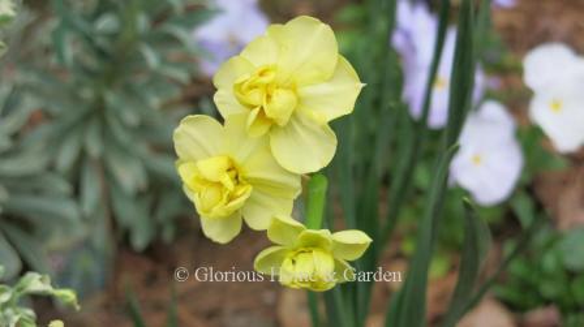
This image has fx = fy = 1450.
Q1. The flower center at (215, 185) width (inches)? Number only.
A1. 0.9

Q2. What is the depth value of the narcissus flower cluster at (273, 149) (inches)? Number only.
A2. 18.1

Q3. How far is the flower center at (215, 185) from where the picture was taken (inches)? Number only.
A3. 18.3

